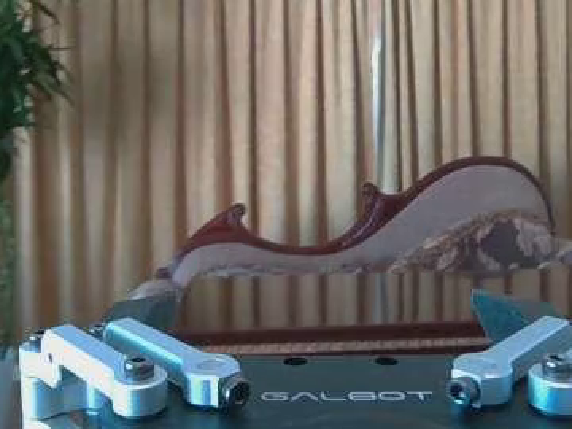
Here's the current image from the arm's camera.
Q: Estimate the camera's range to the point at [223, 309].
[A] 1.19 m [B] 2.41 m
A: A
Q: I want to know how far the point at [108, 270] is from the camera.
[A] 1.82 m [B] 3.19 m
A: B
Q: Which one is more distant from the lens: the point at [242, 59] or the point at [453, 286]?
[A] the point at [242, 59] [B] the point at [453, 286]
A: A
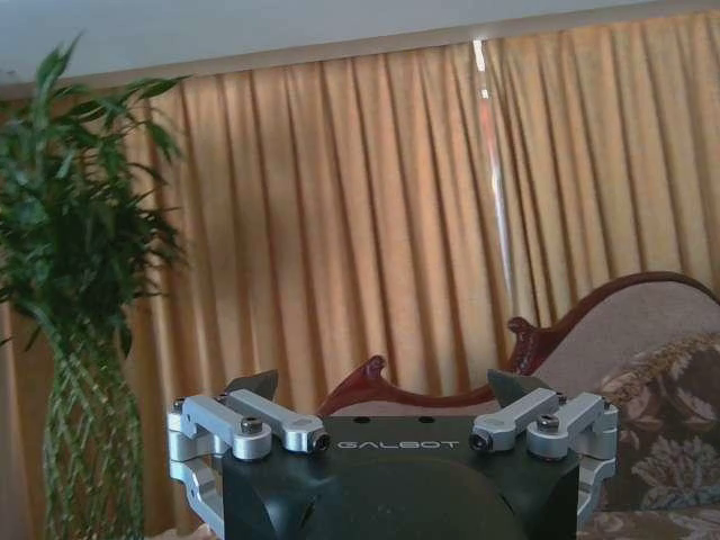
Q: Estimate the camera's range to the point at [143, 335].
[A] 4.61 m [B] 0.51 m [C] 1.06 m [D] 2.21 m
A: D
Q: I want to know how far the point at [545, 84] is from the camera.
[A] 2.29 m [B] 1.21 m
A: A
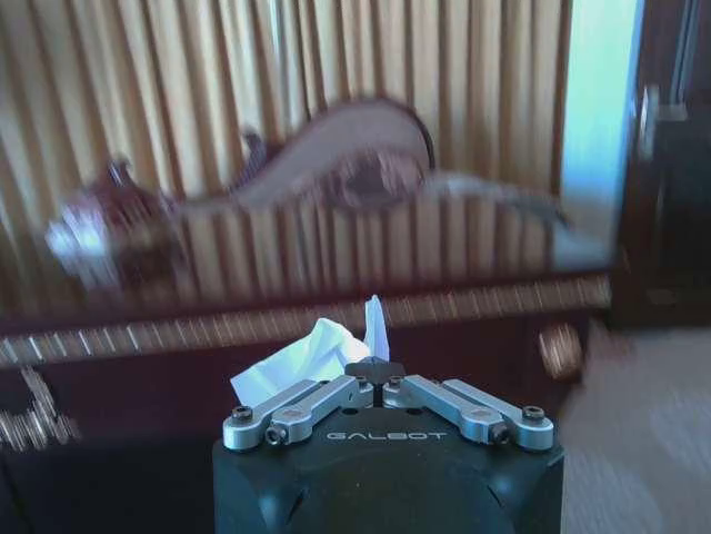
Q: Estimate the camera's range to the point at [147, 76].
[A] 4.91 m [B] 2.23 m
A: B
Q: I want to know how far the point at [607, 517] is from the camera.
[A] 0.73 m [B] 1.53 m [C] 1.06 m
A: C
